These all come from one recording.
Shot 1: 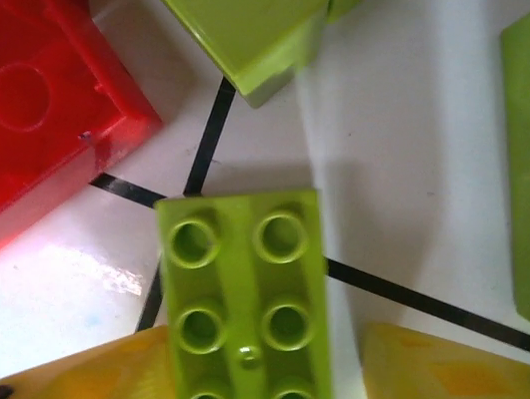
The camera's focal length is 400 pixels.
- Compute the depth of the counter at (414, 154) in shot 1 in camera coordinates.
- around 0.088 meters
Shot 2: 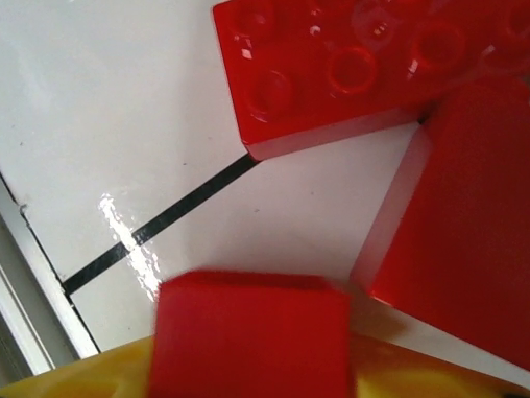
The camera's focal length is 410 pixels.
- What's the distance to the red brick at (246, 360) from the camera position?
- around 0.066 meters
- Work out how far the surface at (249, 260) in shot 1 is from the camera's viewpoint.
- around 0.078 meters
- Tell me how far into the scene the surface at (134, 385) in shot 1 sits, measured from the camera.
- around 0.065 meters
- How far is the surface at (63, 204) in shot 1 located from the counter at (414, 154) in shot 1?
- around 0.083 meters
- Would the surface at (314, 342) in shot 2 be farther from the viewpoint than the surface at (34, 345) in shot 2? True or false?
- false
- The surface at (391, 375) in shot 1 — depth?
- around 0.074 meters
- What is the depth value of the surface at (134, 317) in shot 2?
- around 0.101 meters
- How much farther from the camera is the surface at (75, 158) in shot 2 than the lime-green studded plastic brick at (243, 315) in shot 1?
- 0.028 meters
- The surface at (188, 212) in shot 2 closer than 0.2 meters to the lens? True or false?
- true
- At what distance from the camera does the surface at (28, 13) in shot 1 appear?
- around 0.071 meters
